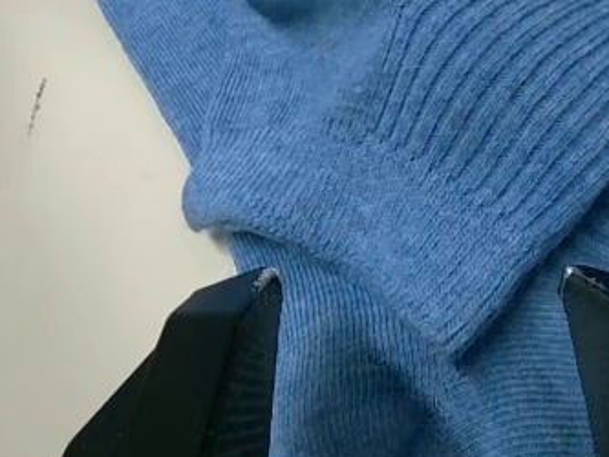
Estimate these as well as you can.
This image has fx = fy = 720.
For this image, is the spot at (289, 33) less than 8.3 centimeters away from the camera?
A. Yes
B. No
B

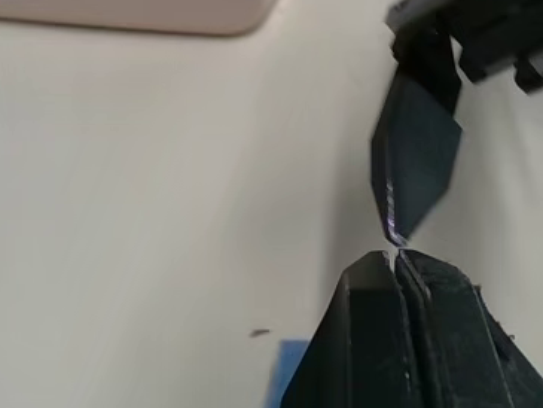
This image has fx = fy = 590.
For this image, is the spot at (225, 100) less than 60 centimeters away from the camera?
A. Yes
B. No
A

